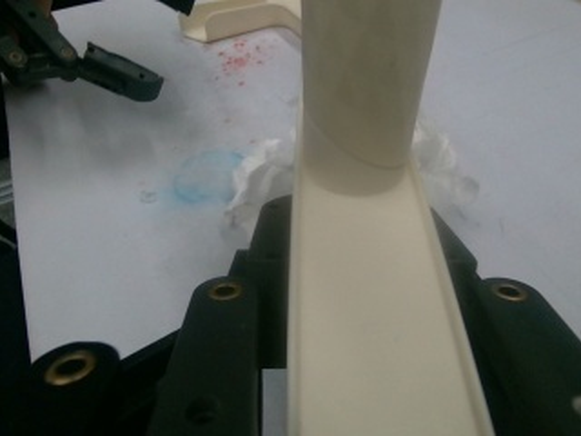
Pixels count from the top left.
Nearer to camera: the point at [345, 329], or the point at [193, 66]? The point at [345, 329]
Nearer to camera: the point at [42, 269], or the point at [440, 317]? The point at [440, 317]
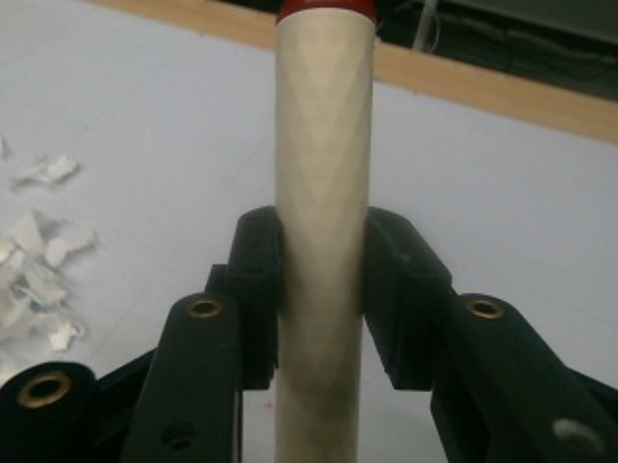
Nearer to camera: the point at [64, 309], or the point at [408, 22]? The point at [64, 309]
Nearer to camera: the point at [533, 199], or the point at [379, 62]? The point at [533, 199]
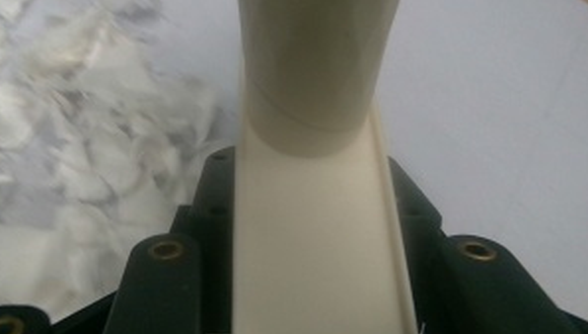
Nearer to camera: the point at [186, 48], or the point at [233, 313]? The point at [233, 313]
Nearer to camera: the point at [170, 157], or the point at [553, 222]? The point at [170, 157]
